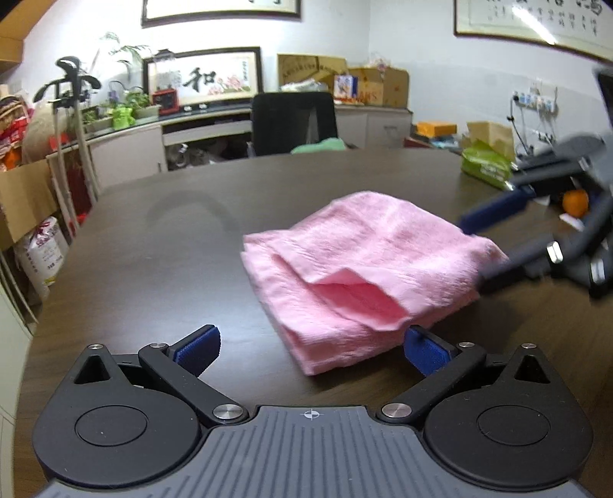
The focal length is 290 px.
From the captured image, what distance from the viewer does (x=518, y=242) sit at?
12.79 inches

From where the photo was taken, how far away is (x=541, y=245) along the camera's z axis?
4.44 inches

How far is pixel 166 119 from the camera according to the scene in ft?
4.162

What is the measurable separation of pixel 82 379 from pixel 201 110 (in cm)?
177.7

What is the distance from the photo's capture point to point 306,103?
1.345m

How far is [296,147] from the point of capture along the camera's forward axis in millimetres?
1427

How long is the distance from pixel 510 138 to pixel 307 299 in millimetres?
575

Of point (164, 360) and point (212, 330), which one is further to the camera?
point (212, 330)

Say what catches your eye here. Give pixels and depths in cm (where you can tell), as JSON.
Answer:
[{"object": "table", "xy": [161, 253], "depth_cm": 28.0}, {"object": "towel", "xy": [368, 264]}]

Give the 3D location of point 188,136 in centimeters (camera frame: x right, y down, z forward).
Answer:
(-68.0, -66.8, 134.3)

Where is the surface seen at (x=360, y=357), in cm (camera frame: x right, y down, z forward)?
(2.9, 6.0, 17.0)

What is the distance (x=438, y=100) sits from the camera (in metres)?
1.609

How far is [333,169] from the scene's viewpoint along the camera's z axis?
543mm

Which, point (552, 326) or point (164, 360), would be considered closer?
point (164, 360)

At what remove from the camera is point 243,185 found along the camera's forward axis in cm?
45.2

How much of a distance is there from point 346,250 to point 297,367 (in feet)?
0.381

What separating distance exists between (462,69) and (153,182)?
1829 millimetres

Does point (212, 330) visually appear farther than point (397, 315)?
No
